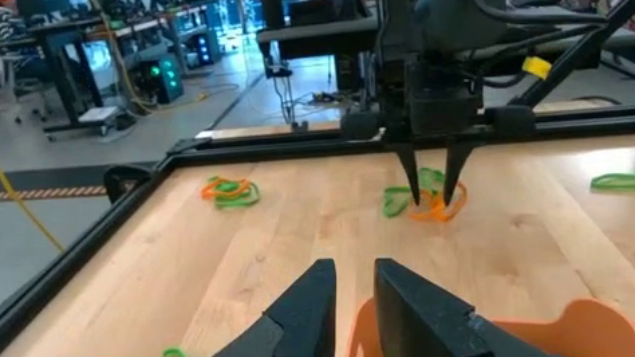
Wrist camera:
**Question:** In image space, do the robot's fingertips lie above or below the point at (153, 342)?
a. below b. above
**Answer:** b

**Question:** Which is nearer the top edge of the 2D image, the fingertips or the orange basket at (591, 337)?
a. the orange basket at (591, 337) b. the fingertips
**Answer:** b

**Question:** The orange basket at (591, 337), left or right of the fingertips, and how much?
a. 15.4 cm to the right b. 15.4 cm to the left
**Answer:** a

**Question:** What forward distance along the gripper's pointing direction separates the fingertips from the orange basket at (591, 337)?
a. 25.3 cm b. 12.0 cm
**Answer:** b

